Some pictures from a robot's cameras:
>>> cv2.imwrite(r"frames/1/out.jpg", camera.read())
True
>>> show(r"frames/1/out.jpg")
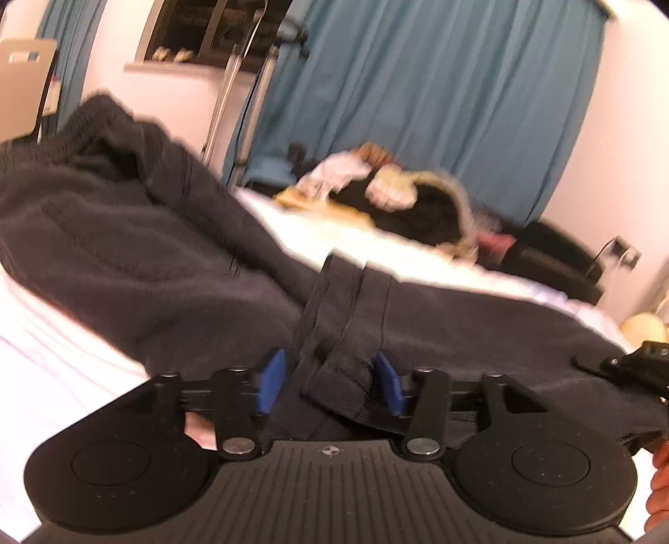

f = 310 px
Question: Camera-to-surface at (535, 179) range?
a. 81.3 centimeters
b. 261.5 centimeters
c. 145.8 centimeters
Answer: c

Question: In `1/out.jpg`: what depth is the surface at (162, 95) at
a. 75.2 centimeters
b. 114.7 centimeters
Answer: b

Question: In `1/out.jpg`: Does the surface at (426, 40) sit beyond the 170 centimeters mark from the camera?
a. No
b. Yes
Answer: a

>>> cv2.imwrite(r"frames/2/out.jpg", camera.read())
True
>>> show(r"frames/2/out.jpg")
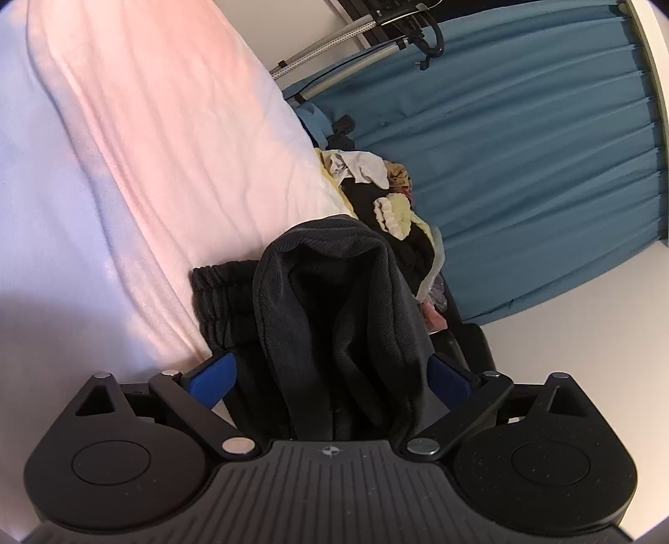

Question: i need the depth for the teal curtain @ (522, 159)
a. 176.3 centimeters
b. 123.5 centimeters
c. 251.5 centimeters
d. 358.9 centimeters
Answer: b

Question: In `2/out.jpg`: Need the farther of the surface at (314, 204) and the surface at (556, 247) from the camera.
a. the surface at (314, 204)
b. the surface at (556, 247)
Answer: b

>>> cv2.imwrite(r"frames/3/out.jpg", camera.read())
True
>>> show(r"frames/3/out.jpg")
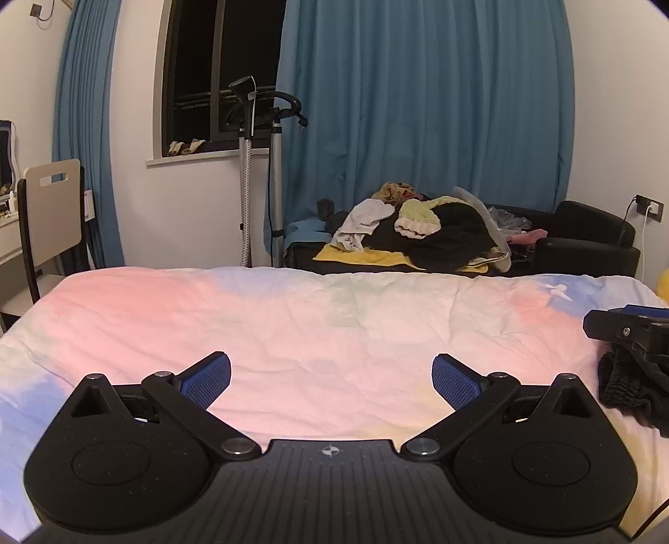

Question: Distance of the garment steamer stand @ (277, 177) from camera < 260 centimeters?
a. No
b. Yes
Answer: b

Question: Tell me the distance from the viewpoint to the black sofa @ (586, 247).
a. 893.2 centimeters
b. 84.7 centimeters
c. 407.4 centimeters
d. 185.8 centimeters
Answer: b

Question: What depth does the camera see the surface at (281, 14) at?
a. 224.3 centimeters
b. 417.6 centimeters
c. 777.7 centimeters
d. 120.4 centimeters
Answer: d

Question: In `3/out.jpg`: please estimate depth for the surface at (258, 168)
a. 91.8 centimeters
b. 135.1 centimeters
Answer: b

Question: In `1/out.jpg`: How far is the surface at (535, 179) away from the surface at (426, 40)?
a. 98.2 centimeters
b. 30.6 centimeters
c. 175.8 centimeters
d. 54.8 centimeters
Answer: a

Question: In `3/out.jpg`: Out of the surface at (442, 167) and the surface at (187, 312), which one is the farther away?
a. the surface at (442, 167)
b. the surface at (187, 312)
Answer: a

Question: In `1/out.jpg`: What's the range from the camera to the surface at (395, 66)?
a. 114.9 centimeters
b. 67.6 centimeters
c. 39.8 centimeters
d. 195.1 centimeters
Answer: a

